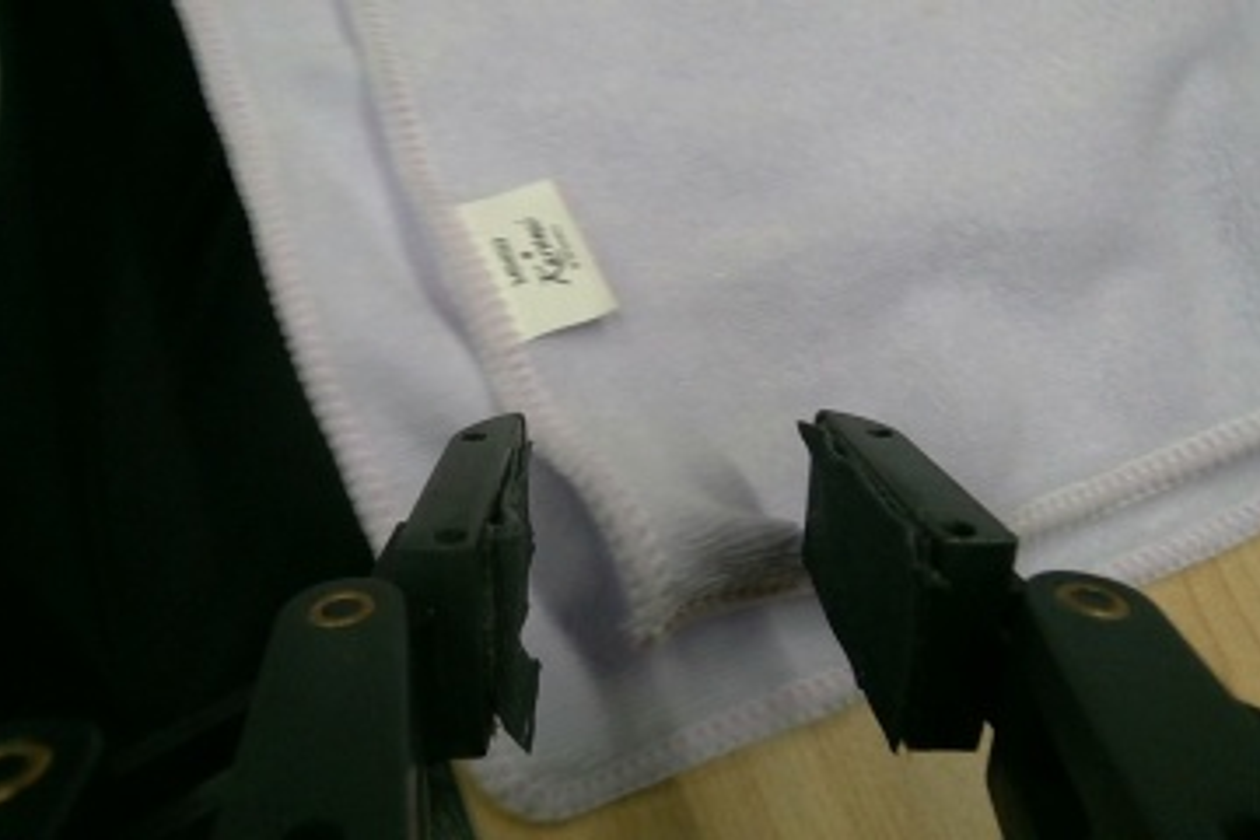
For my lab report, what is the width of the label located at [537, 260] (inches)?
I'd estimate 0.8 in.
